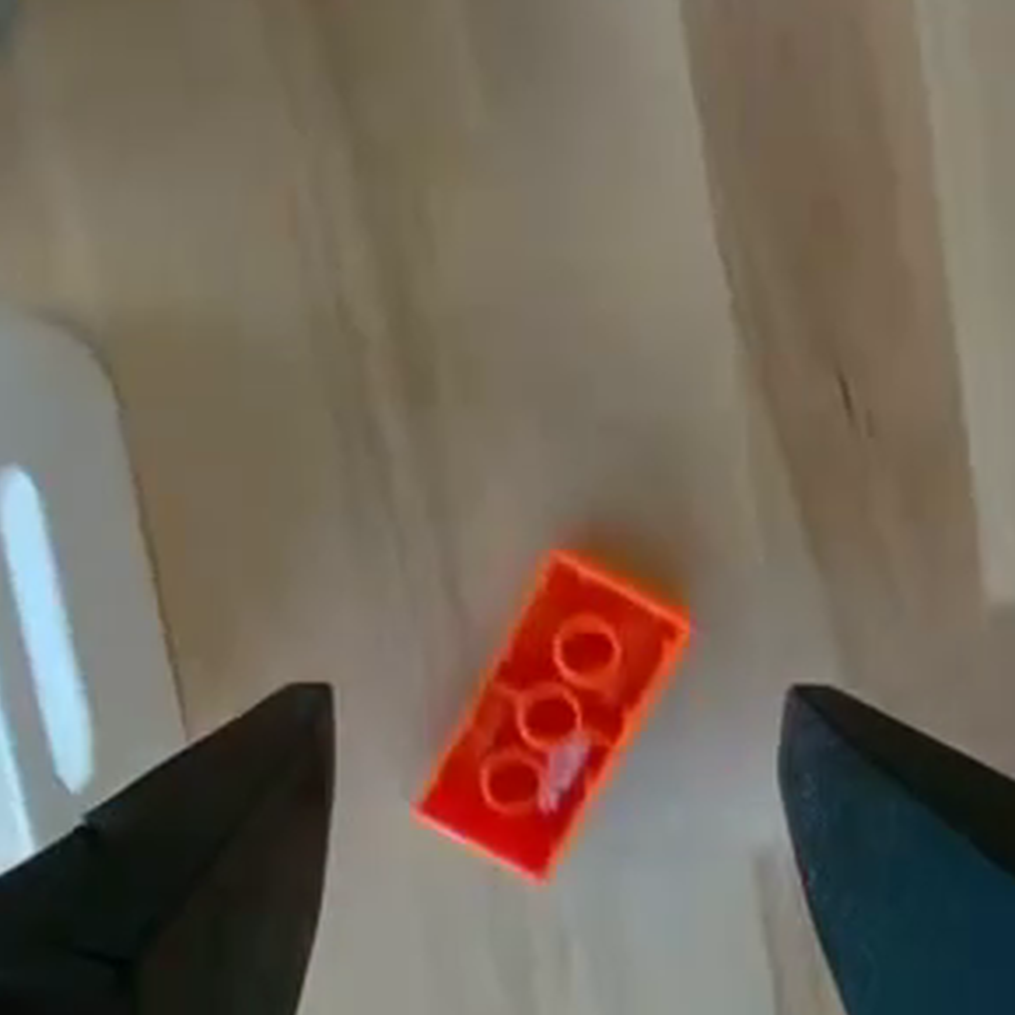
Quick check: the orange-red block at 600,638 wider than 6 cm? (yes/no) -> No
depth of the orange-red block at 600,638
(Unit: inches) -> Roughly 9.0 in
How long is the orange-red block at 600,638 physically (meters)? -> Roughly 0.063 m
